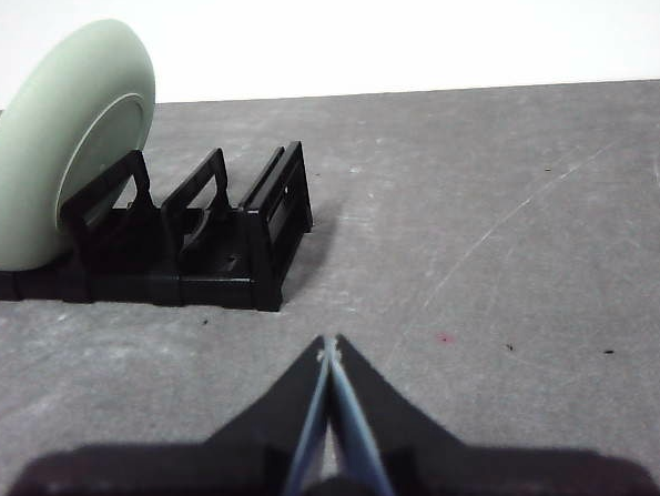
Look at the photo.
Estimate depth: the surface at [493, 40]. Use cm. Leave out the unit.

70.1

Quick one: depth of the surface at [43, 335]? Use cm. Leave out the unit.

34.6

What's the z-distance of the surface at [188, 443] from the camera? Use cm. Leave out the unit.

25.9

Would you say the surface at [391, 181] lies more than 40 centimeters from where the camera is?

yes

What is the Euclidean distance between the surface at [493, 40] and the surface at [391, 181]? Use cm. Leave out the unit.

34.4

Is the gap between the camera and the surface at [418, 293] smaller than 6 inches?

no

